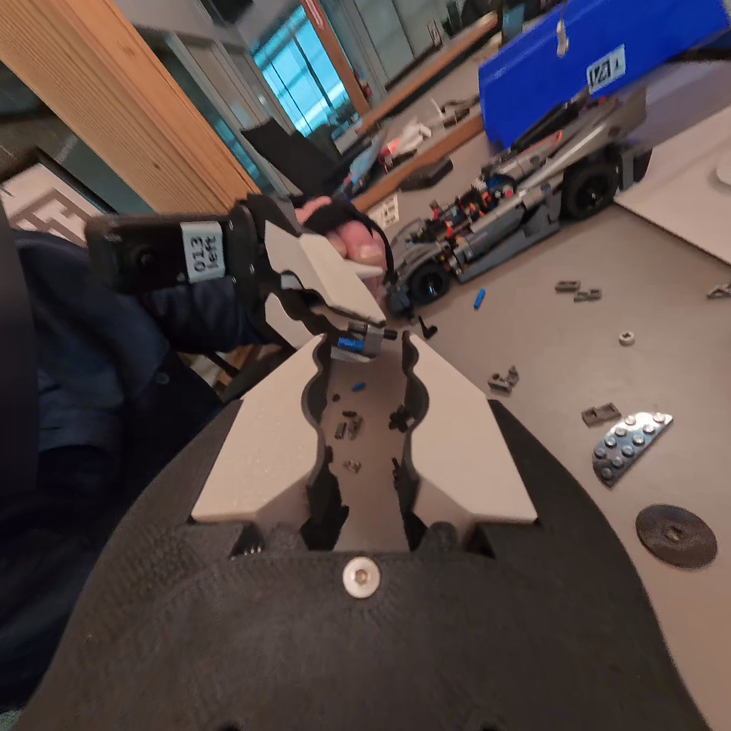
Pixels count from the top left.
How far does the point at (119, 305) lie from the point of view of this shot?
Roughly 13.5 inches

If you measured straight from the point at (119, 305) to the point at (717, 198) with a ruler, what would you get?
Roughly 21.5 inches

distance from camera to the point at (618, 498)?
Roughly 5.8 inches

